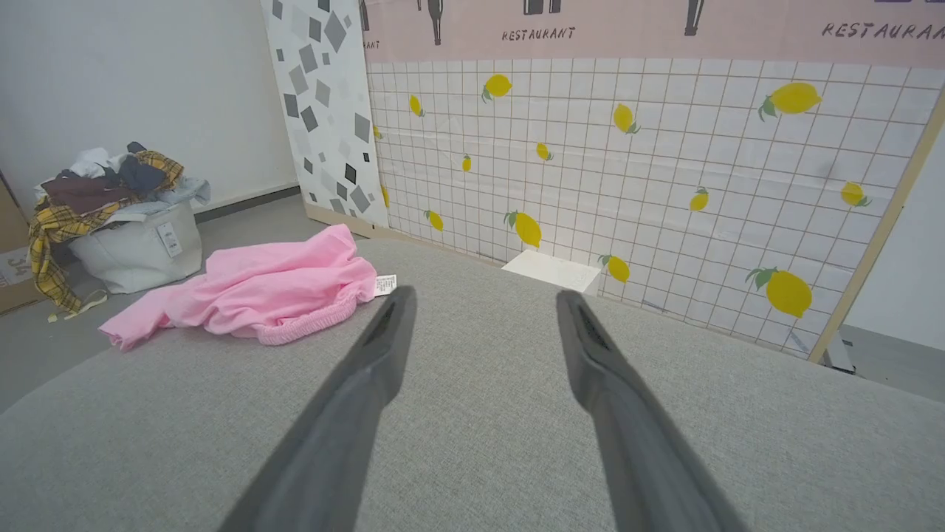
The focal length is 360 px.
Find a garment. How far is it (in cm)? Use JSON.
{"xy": [258, 292], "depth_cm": 35.4}
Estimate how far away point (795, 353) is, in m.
0.740
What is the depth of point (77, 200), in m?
0.991
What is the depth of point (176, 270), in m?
1.219
